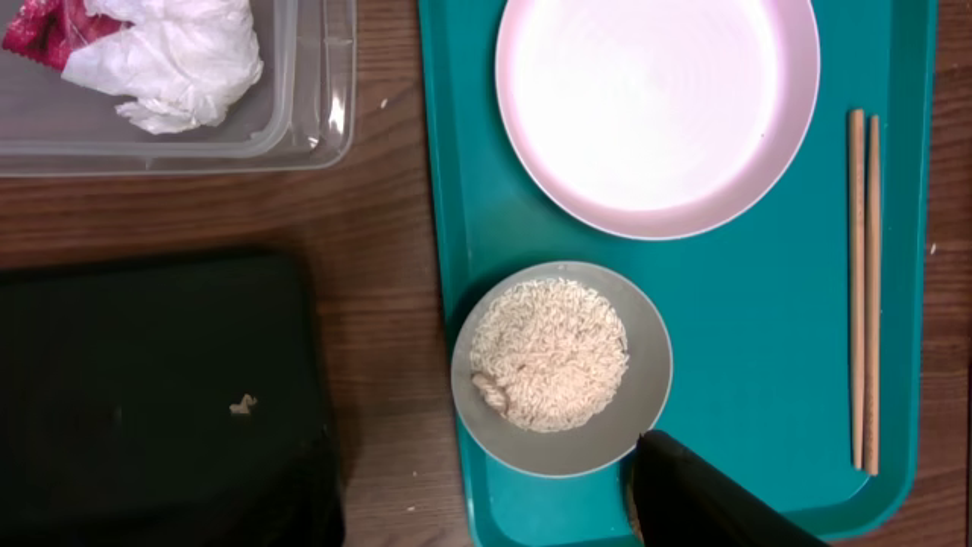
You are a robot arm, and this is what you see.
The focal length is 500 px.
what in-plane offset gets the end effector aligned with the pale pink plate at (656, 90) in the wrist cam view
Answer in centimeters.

right: 10.1, then up: 4.2

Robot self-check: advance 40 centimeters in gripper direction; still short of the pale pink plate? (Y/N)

N

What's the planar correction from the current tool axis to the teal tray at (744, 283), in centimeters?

right: 16.5, then down: 7.1

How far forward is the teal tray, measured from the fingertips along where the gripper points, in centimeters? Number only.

21.1

